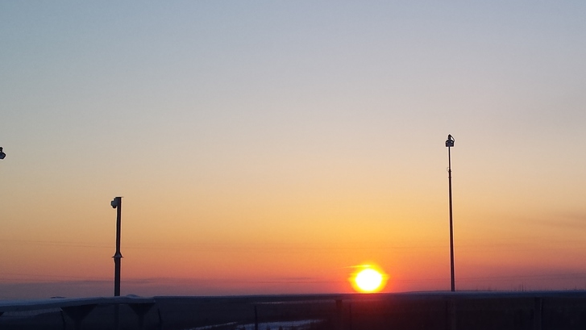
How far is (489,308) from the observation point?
64618mm

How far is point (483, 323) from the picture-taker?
2574 inches

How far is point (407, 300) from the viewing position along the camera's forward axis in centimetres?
2865

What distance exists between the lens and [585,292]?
27417 millimetres

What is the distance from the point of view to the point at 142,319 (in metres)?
25.0

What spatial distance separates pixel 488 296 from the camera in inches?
1098

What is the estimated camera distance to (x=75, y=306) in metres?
19.8

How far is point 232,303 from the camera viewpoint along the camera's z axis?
28.1 m

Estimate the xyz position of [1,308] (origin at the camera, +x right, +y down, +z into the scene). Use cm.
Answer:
(-490, 245, 1595)

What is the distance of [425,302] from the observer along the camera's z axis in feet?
104
